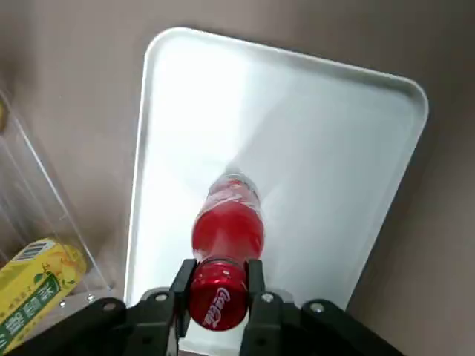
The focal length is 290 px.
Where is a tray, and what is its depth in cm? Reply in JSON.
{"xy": [322, 131], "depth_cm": 28.4}
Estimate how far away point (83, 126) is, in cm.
29.7
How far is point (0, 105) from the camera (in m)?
0.288
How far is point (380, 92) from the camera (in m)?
0.269
